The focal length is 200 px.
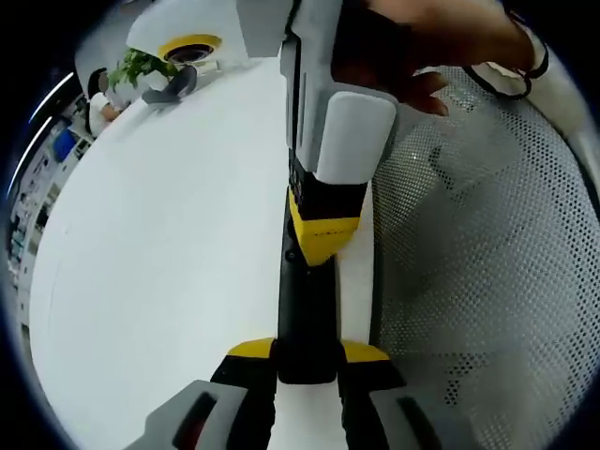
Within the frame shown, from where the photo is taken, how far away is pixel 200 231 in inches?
6.37

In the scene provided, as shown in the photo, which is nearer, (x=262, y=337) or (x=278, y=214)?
(x=262, y=337)

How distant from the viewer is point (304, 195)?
2.87 inches

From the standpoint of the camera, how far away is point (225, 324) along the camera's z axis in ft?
0.419

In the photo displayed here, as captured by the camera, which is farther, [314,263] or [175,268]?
[175,268]

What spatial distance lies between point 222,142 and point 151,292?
19.9cm

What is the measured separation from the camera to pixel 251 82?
32.9 centimetres

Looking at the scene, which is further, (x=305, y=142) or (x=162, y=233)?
(x=162, y=233)

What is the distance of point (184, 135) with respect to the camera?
241 mm

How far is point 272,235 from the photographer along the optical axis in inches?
6.25

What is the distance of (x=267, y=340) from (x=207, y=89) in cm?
55.6

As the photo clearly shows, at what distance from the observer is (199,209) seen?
6.79 inches

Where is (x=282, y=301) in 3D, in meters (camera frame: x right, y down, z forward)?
(-0.018, 0.040, 0.126)

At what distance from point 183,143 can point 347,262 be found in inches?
11.19

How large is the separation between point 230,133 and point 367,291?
0.255 m

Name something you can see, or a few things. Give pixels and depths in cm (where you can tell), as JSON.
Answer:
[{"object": "white mesh cloth", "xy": [469, 272]}, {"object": "remote control", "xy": [305, 319], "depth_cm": 12.0}]

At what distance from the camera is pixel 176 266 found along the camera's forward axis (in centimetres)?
14.7

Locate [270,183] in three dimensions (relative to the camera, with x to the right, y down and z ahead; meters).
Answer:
(-0.038, -0.055, 0.183)
